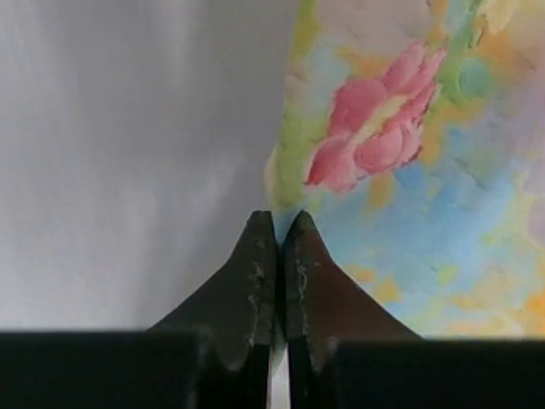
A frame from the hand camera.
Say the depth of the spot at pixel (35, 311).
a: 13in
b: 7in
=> b: 7in
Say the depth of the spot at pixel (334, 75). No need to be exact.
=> 6in
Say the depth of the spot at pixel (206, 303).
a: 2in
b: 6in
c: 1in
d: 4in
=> d: 4in
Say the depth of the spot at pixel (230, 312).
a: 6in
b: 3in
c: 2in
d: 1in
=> b: 3in
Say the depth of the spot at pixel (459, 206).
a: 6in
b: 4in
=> a: 6in
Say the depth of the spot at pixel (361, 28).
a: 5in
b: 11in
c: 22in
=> a: 5in
